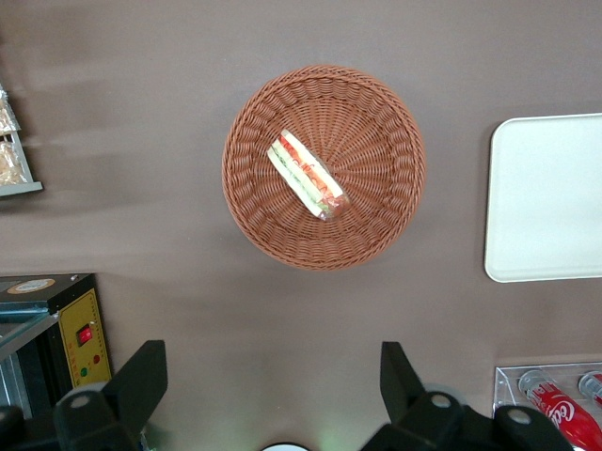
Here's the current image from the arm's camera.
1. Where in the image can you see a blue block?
I don't see a blue block.
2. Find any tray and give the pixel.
[546, 198]
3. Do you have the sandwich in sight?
Yes.
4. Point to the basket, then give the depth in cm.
[377, 226], 57.1 cm
